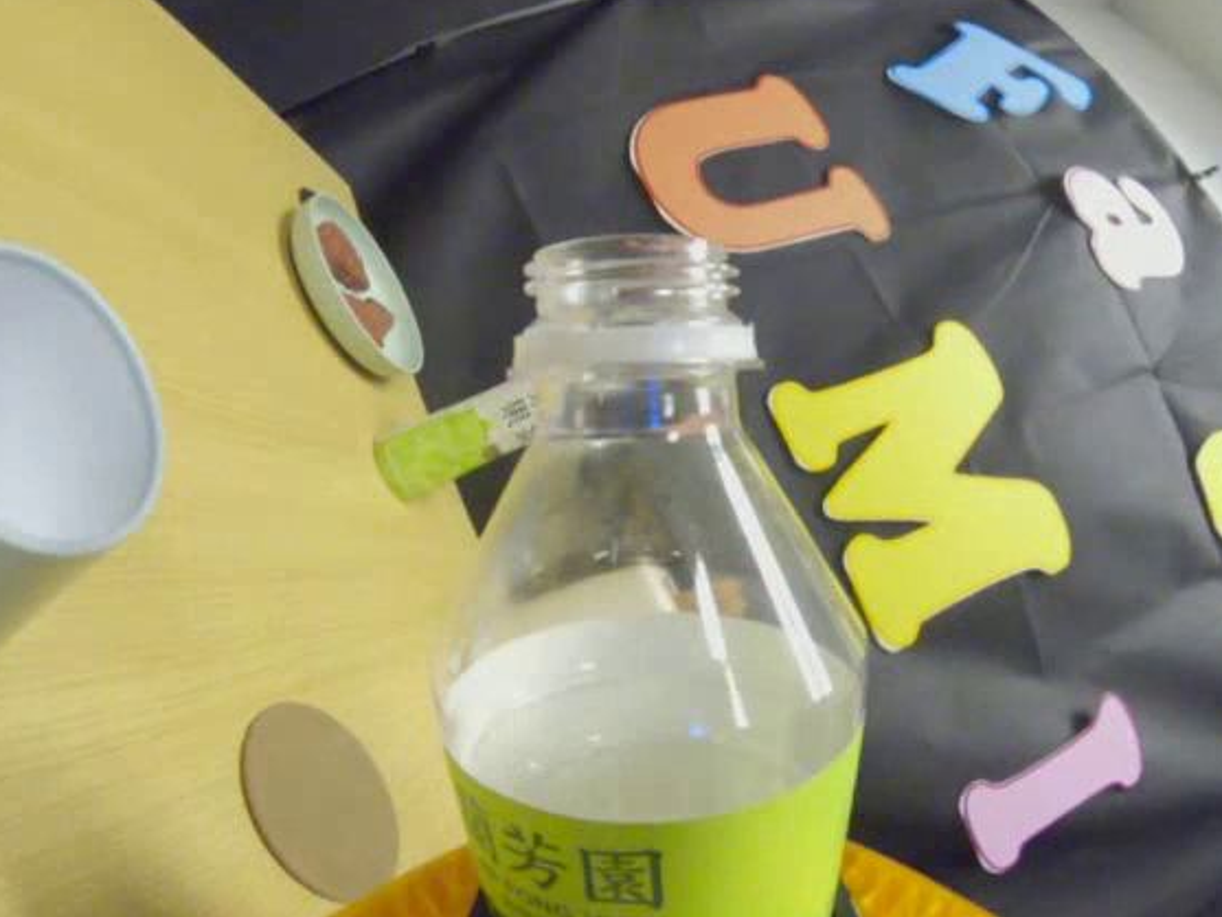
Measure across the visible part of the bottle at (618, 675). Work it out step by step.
Real size ≈ 5.7 cm
Edge pixels: (456, 645), (861, 721)
Apparent size = √((861 − 456)² + (721 − 645)²) = 412 px
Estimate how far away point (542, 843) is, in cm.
8.7
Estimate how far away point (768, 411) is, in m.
0.745
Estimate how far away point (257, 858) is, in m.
0.209
